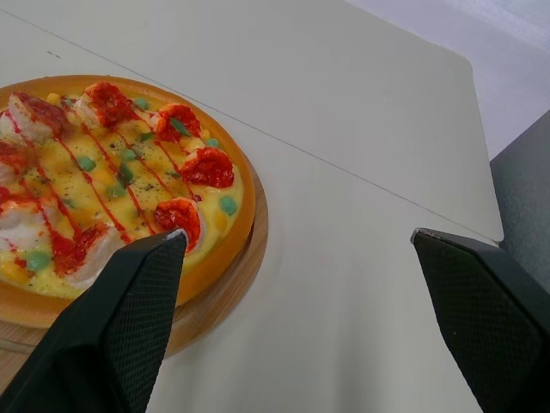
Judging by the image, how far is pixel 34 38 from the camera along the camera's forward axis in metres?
0.277

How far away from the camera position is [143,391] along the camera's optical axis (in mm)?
70

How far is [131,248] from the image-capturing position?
0.261ft

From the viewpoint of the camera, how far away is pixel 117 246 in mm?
159

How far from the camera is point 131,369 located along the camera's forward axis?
2.58 inches

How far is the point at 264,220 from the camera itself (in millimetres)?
236

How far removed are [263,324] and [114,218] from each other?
0.102 metres

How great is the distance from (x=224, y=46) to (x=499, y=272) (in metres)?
0.359

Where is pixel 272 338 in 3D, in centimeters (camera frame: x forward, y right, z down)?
(19.8, -0.1, 7.7)

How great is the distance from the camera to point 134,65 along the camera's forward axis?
297mm

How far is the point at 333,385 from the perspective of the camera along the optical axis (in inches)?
7.68

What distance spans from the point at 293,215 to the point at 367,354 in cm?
10.7

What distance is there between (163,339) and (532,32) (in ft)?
2.918

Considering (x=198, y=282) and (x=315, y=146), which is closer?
(x=198, y=282)

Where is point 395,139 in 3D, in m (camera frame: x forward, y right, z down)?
(0.368, 0.132, -0.073)

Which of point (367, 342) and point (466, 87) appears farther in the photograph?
point (466, 87)

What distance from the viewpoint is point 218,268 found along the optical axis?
7.07 inches

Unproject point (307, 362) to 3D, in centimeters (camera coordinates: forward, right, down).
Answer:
(19.7, 1.9, 9.1)

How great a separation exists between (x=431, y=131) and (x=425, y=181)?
0.324 feet

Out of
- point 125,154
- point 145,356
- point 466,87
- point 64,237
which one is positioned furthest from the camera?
point 466,87

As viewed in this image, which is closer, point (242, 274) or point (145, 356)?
point (145, 356)

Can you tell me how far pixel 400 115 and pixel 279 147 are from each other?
0.623ft

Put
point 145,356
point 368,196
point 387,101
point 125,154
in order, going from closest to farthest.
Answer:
point 145,356
point 125,154
point 368,196
point 387,101
